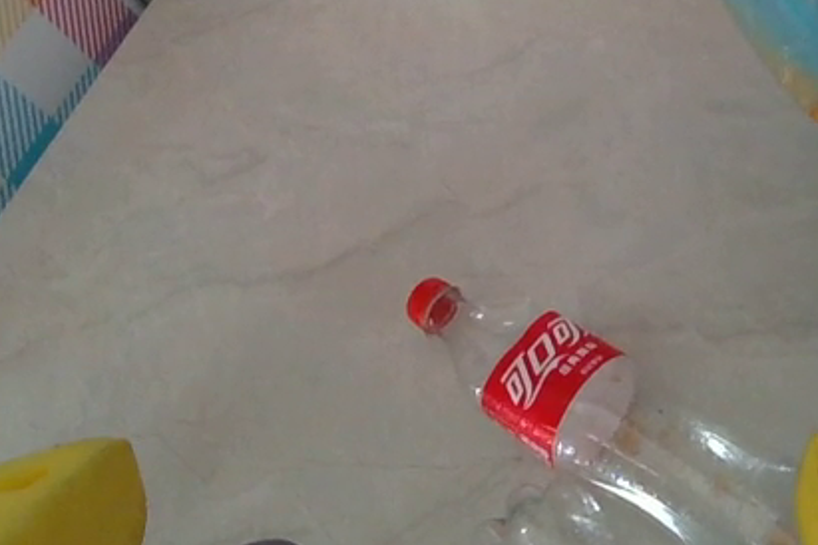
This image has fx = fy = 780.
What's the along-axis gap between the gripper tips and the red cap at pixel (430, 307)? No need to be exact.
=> 29 cm
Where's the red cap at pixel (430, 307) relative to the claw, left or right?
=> left
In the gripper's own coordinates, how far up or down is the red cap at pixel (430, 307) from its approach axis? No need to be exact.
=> down by 18 cm
